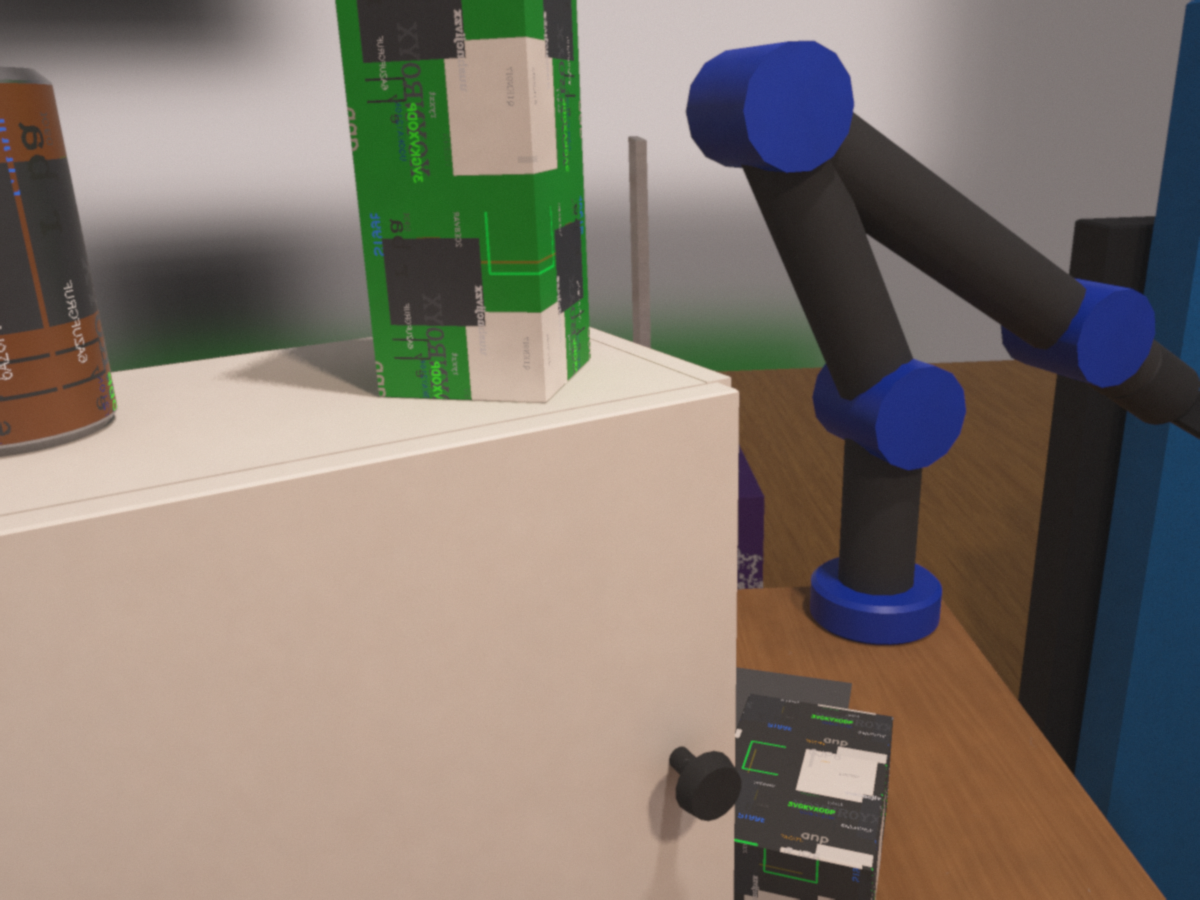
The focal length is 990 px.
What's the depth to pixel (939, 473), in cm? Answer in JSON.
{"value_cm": 363.8}
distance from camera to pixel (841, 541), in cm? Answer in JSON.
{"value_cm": 81.4}
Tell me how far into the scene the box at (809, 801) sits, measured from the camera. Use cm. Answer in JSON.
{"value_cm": 52.0}
